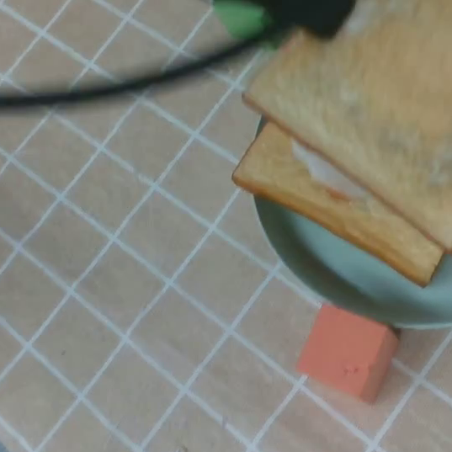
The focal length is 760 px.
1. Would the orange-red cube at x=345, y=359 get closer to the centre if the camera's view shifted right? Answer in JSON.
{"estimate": "yes"}
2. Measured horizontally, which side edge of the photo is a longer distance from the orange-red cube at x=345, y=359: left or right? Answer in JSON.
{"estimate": "left"}
